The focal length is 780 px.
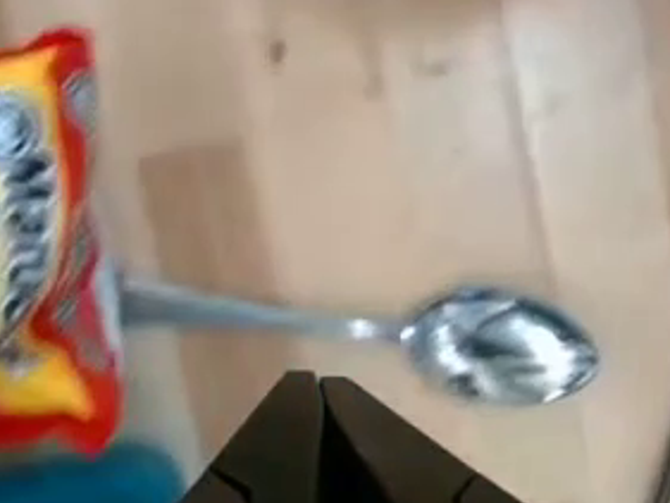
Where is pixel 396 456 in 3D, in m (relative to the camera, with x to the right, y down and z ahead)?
(0.006, 0.020, 0.078)

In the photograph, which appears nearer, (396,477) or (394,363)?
(396,477)

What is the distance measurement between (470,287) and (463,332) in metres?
0.02

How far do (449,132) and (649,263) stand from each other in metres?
0.08

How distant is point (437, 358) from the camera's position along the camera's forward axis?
0.867ft

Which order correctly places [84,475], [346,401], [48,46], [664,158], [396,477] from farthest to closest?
[664,158] → [84,475] → [48,46] → [346,401] → [396,477]

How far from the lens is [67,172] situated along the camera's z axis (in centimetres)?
21.7

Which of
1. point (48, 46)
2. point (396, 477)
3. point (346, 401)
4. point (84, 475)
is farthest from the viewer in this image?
point (84, 475)

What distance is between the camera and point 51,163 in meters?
0.21

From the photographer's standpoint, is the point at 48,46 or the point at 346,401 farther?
the point at 48,46

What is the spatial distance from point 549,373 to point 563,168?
2.79 inches

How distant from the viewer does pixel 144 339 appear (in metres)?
0.27

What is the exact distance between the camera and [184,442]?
272 millimetres

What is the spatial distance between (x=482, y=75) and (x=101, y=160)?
13.4 cm

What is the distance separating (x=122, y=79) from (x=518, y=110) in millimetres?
136

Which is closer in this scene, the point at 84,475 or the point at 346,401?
the point at 346,401

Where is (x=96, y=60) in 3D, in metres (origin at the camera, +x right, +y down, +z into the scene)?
(-0.083, -0.066, 0.262)

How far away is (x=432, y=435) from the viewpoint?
0.917ft

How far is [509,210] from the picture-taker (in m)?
0.28

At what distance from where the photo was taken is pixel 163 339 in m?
0.27

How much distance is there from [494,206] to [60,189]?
0.15 metres

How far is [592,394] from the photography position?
0.28m

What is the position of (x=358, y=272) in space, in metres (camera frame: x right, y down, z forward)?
(0.008, 0.008, 0.274)
